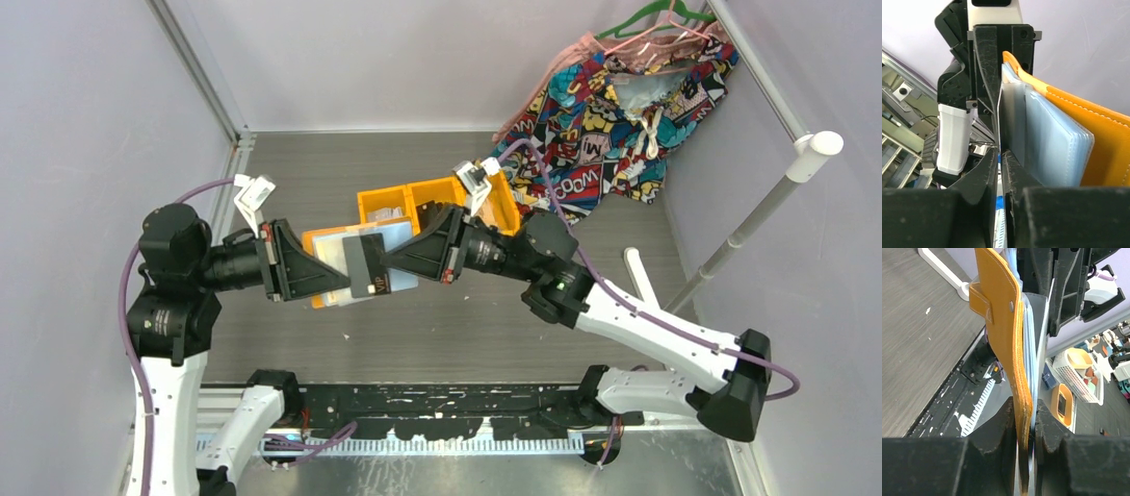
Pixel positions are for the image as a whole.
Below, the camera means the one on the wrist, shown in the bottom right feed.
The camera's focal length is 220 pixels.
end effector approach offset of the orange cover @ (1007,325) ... 22 mm
